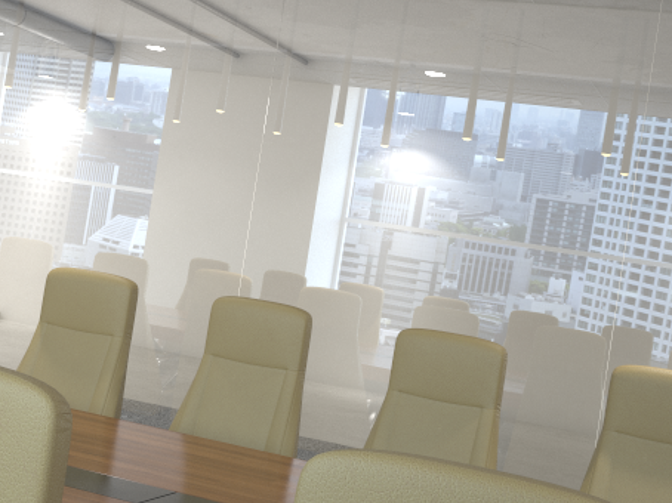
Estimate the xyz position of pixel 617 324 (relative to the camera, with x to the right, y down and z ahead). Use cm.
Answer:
(139, 36, 669)

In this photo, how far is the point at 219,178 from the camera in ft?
24.2

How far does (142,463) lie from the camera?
4.10 m

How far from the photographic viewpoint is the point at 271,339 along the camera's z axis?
5.34m

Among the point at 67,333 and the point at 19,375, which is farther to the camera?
the point at 67,333

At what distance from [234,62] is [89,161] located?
106cm

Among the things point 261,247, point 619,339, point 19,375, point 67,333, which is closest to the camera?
point 19,375

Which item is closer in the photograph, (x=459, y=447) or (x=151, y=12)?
(x=459, y=447)

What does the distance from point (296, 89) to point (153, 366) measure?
1.76m

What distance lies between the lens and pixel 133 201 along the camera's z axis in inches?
296

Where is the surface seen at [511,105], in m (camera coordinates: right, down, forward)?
(0.90, -0.76, 6.90)

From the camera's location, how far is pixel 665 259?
6.64m

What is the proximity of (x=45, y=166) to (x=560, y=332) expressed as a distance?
3.14 metres

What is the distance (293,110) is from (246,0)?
2.30ft

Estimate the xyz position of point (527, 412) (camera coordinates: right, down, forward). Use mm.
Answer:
(961, 810, 6803)

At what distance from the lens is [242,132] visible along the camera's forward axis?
734 cm

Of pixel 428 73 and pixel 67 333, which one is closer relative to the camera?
pixel 67 333

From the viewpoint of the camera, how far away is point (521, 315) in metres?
6.83

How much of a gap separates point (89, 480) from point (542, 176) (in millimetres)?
3735

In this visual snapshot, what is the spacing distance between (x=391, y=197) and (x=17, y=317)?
239 centimetres

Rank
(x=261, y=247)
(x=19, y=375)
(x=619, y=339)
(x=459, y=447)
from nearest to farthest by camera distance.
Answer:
1. (x=19, y=375)
2. (x=459, y=447)
3. (x=619, y=339)
4. (x=261, y=247)

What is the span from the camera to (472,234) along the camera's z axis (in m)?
6.93

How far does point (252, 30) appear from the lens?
289 inches
